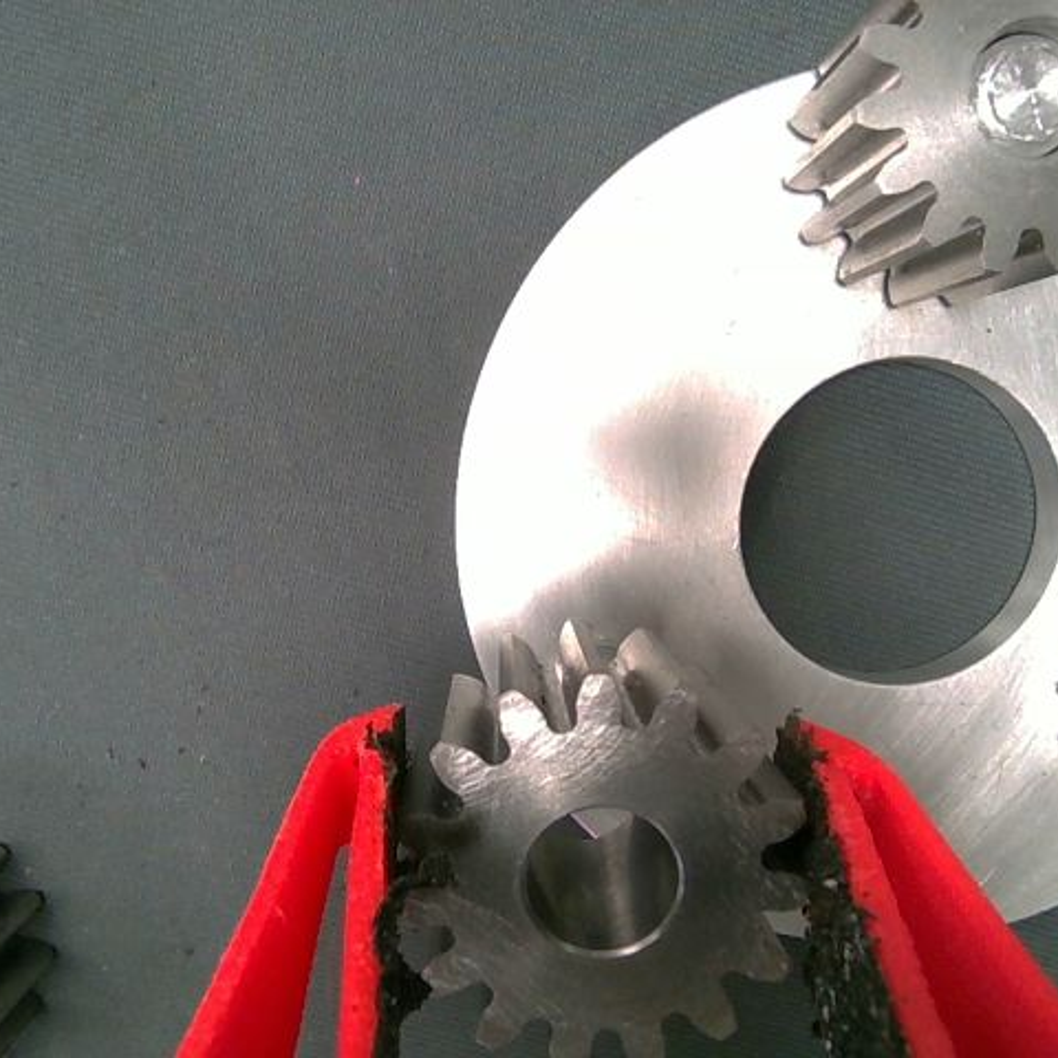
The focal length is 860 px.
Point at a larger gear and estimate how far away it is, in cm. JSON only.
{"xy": [605, 843], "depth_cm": 9.2}
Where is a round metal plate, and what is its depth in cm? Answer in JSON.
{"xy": [677, 318], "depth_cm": 12.7}
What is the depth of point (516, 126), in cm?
13.1
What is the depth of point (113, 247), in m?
0.132
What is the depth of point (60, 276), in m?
0.132
